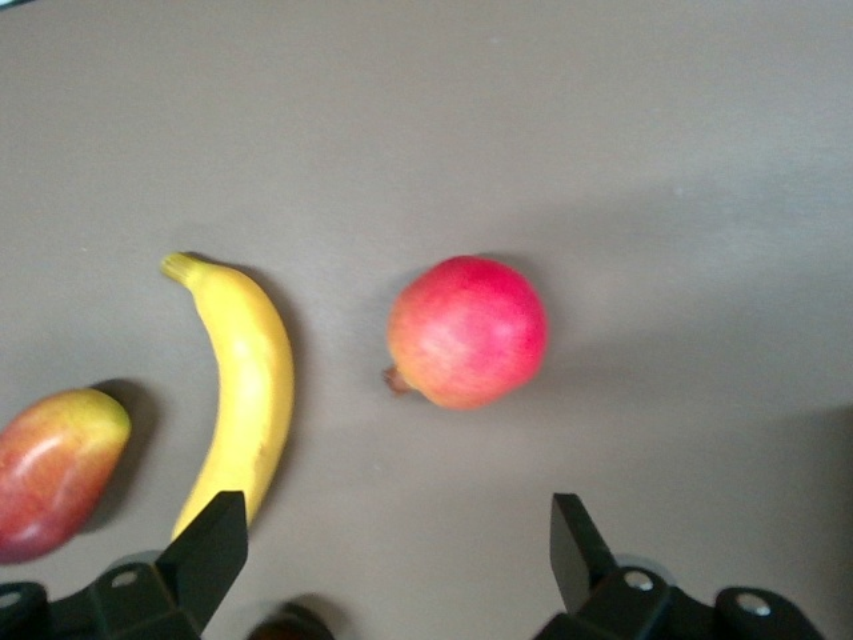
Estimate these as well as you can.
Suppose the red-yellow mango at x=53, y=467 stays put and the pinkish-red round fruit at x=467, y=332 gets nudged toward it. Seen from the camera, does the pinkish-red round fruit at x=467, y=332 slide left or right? left
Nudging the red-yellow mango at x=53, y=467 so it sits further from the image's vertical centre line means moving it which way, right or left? left
